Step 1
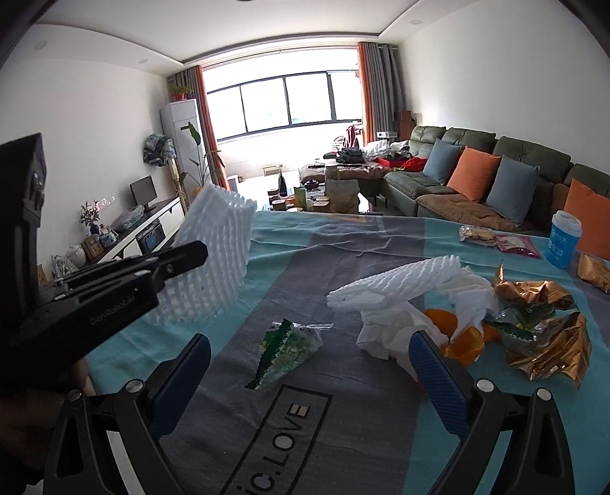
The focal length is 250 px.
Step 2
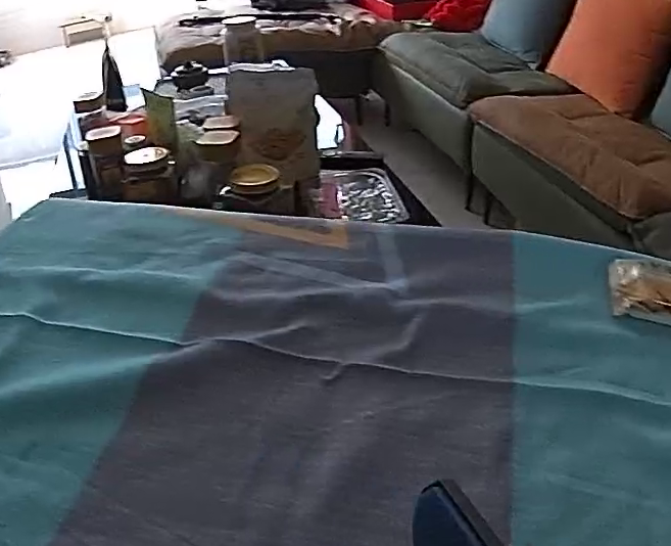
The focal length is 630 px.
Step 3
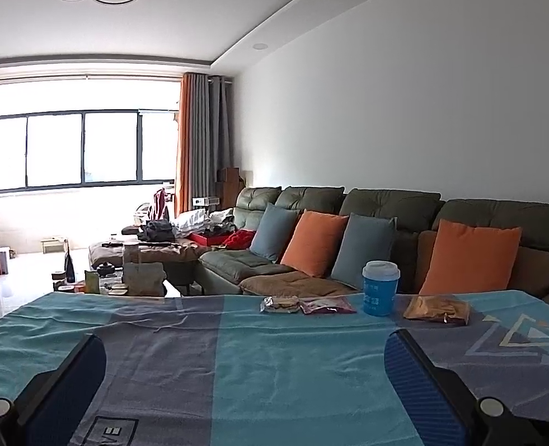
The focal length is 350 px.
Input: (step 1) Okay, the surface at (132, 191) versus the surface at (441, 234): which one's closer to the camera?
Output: Between the surface at (132, 191) and the surface at (441, 234), the one more in the foreground is the surface at (441, 234).
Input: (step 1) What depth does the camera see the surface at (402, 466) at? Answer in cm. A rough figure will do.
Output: The surface at (402, 466) sits 9 centimetres from the camera.
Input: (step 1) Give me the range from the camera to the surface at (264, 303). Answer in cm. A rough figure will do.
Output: The z-distance from the camera to the surface at (264, 303) is 25 centimetres.
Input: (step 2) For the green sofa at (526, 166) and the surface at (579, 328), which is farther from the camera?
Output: Between the green sofa at (526, 166) and the surface at (579, 328), the one lying at greater depth is the green sofa at (526, 166).
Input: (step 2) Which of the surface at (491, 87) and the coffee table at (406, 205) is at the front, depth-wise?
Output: Checking the surface at (491, 87) against the coffee table at (406, 205), the one with less depth is the coffee table at (406, 205).
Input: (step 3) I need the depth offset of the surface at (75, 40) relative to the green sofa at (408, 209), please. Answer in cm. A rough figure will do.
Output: The distance from the camera to the surface at (75, 40) minus the distance to the green sofa at (408, 209) comes out to 83 centimetres.
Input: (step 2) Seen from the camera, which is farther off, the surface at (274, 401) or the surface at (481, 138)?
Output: Looking at the surface at (274, 401) and the surface at (481, 138), the one further back is the surface at (481, 138).
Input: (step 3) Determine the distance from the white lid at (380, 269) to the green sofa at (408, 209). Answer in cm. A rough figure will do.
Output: The Euclidean distance from the white lid at (380, 269) to the green sofa at (408, 209) measures 138 centimetres.
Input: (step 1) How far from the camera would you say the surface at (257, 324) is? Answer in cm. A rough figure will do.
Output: The distance between the lens and the surface at (257, 324) is 22 centimetres.
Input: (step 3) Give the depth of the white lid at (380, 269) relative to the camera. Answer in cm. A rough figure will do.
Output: The white lid at (380, 269) sits 51 centimetres from the camera.
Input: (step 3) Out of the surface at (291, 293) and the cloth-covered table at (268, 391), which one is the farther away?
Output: Of the surface at (291, 293) and the cloth-covered table at (268, 391), the camera is farther from the surface at (291, 293).
